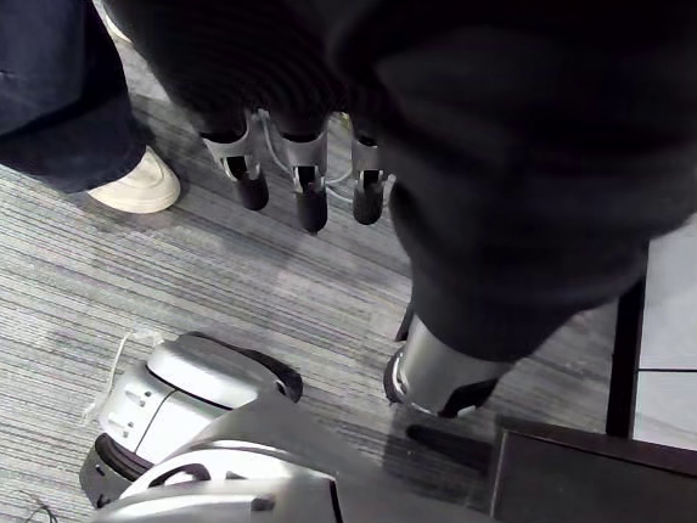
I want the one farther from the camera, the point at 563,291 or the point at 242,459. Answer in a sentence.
The point at 242,459 is further.

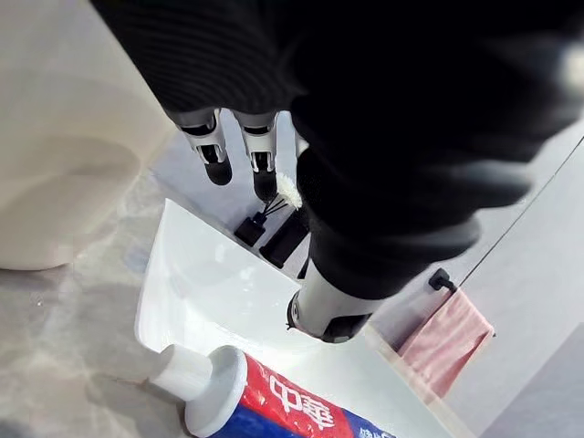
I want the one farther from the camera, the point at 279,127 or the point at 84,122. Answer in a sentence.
The point at 279,127 is further.

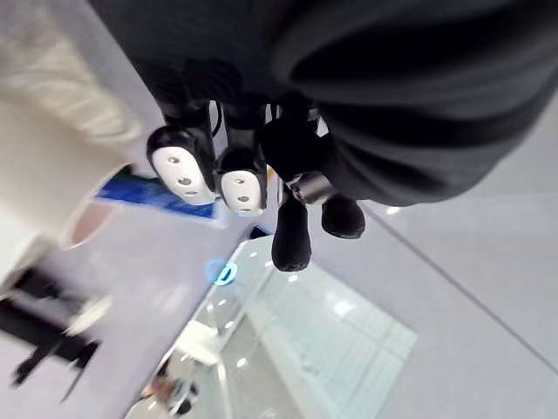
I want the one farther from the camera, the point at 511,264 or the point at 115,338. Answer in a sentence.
The point at 511,264 is further.

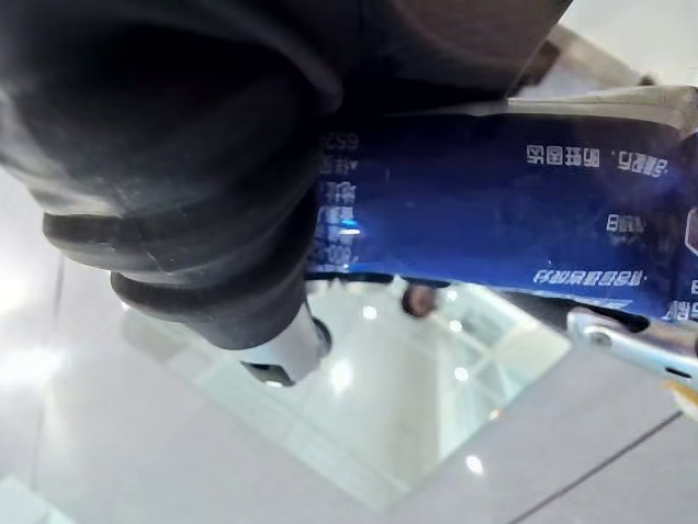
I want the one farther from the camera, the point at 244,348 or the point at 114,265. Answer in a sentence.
The point at 244,348 is further.

